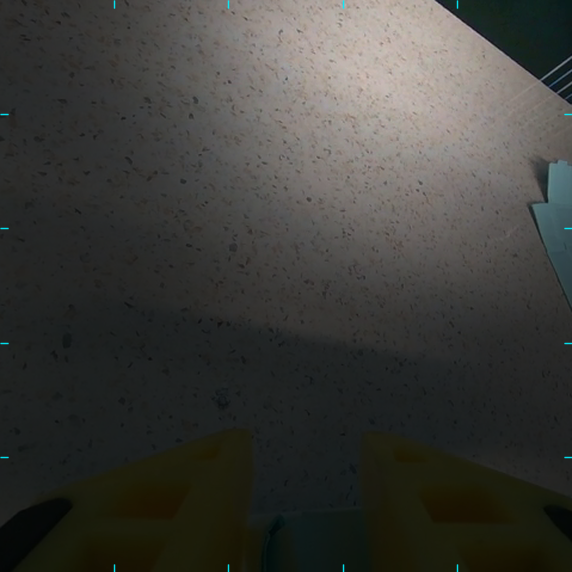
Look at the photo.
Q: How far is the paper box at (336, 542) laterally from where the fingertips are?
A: Right by 6 millimeters
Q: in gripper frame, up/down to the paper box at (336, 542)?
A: Down by 7 millimeters
